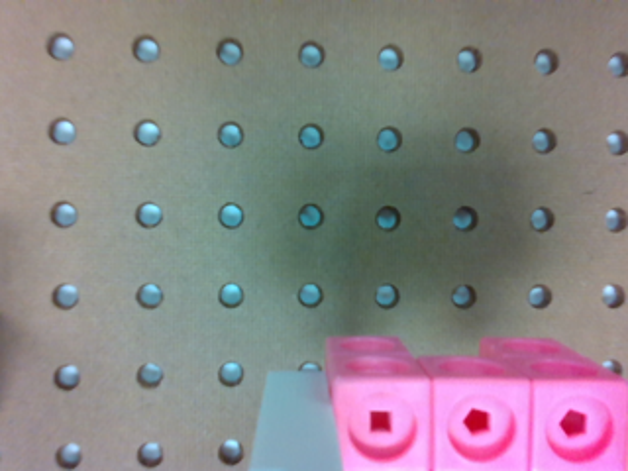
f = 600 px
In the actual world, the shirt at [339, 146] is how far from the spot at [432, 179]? I can't see the shirt here.
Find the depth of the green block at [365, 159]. I'd need a view that shows the green block, and this one doesn't.
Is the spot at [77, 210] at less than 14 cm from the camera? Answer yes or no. no
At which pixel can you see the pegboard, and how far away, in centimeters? [295, 197], 19.1 cm
